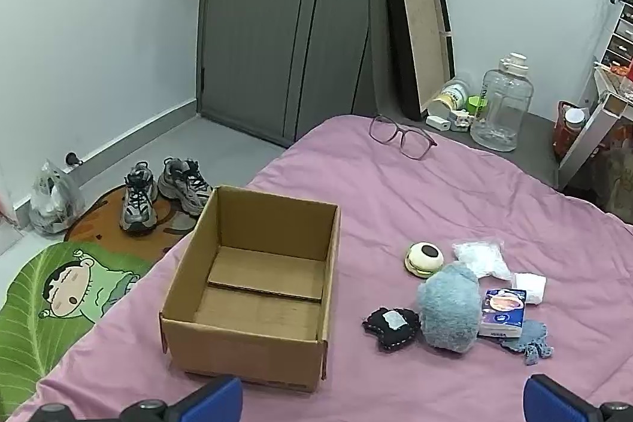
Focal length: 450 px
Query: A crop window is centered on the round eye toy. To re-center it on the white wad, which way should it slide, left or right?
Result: right
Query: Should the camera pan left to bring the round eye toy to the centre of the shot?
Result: no
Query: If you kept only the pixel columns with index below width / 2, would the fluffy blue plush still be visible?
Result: no
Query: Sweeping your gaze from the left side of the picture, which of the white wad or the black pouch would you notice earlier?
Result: the black pouch
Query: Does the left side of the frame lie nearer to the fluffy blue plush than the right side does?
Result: no
